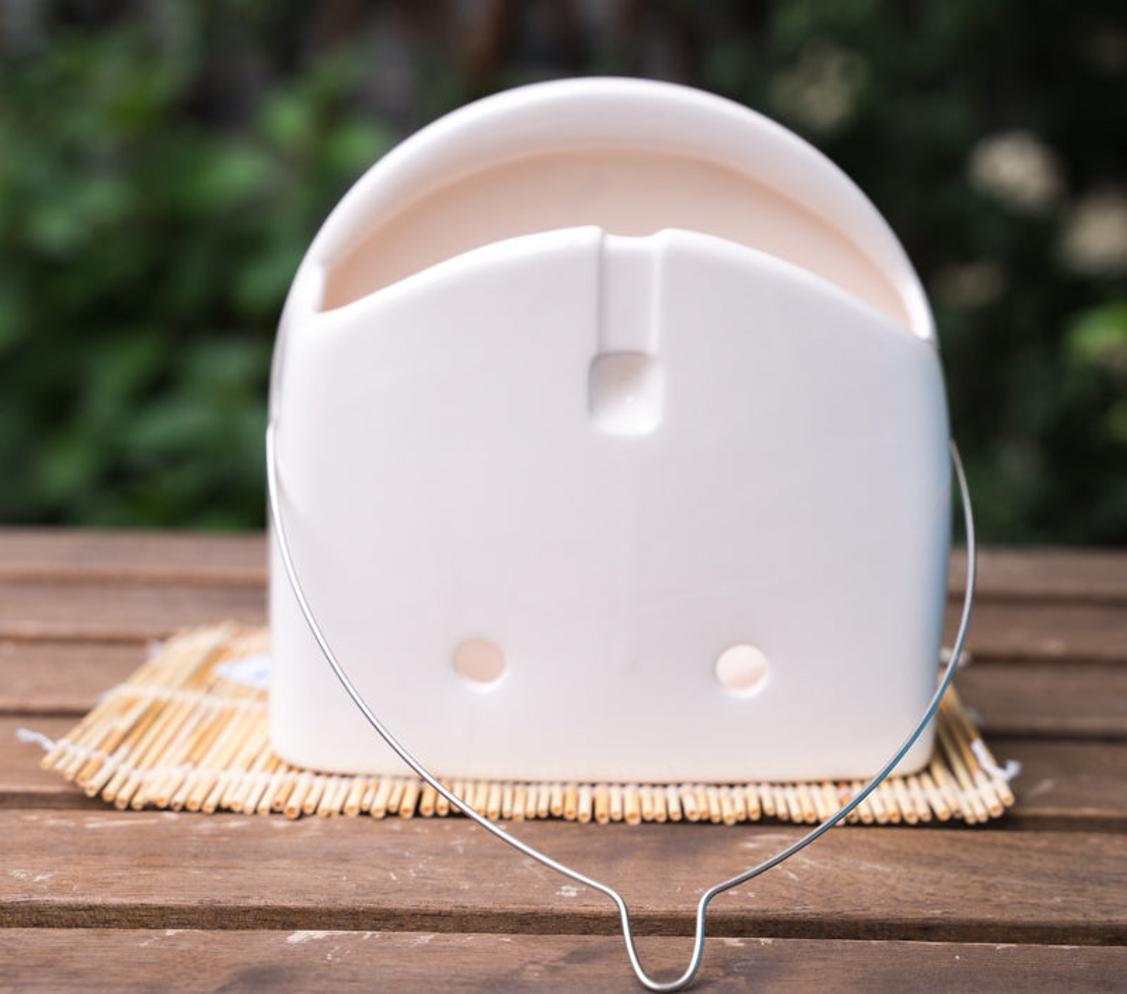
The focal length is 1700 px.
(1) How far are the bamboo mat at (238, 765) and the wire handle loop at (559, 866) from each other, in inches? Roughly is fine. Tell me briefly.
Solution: Looks like 4 inches.
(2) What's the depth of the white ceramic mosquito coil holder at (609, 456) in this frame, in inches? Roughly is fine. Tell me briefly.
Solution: Estimated at 16 inches.
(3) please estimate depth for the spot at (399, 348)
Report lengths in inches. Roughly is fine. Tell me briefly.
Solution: I'd estimate 15 inches.
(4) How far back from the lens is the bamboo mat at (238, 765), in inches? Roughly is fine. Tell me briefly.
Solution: It's roughly 17 inches from the lens.
